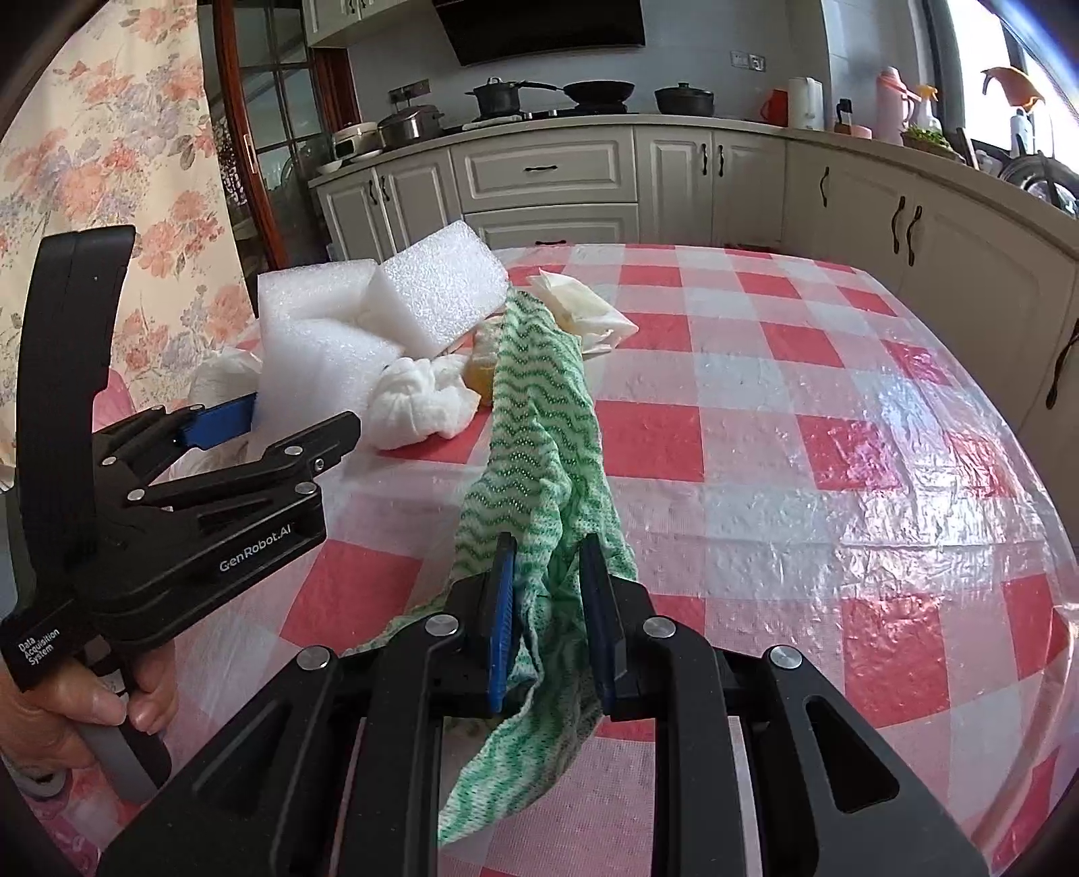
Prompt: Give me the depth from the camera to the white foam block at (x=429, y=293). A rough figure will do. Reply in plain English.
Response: About 0.21 m from the camera.

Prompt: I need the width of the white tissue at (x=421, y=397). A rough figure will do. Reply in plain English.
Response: About 0.05 m.

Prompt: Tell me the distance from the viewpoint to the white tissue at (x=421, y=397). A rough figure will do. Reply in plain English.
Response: I'd say 0.20 m.

